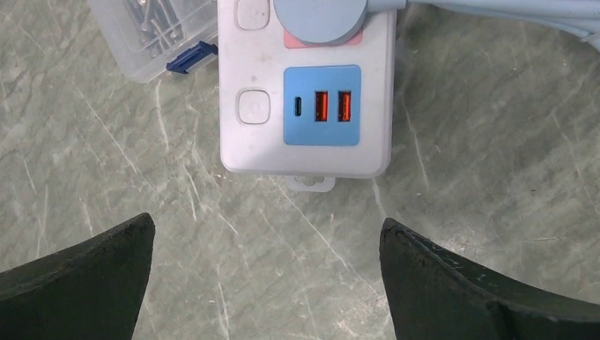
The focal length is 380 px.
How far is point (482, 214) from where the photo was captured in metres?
0.23

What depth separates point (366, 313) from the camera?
0.829 feet

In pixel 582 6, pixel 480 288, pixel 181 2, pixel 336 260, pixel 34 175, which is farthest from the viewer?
pixel 34 175

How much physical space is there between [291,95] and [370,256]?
0.13 metres

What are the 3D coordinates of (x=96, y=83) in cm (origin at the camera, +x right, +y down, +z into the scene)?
(-15.5, -6.6, 28.2)

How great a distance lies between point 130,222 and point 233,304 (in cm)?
17.1

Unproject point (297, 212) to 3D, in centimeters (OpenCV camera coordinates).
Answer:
(-0.2, 2.9, 25.6)

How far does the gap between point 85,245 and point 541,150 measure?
0.742 feet

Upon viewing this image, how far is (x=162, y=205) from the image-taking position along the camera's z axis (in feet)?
0.92

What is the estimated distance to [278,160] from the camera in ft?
0.57

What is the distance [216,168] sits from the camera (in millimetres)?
266

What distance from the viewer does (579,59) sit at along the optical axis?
8.11 inches

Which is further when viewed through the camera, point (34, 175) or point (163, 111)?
point (34, 175)

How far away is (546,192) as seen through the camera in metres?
0.22

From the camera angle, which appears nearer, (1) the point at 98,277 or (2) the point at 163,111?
(1) the point at 98,277

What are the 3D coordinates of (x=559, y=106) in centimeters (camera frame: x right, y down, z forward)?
(14.0, -3.4, 21.1)

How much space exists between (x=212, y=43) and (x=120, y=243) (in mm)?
168

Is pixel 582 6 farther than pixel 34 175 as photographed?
No

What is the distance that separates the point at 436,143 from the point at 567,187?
0.239 feet

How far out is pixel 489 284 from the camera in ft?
0.28

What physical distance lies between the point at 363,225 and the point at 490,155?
0.08 m

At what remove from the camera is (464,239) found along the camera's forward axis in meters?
0.23

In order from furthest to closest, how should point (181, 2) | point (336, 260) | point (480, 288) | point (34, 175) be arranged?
point (34, 175) > point (336, 260) > point (181, 2) > point (480, 288)
